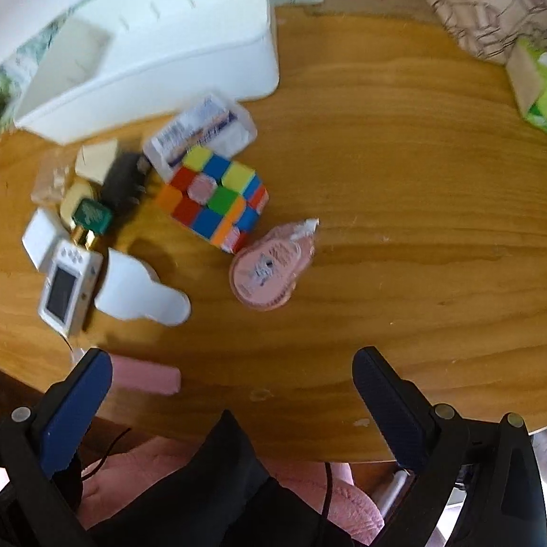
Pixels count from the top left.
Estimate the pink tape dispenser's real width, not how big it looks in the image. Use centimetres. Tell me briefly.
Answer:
Maybe 4.0 centimetres.
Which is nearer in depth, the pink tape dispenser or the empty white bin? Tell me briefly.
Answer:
The pink tape dispenser is nearer.
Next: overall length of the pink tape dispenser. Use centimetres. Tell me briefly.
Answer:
Approximately 6.8 centimetres.
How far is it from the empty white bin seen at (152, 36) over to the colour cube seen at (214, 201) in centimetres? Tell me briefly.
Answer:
Close to 32.9 centimetres.
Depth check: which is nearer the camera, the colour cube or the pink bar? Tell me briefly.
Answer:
It's the colour cube.
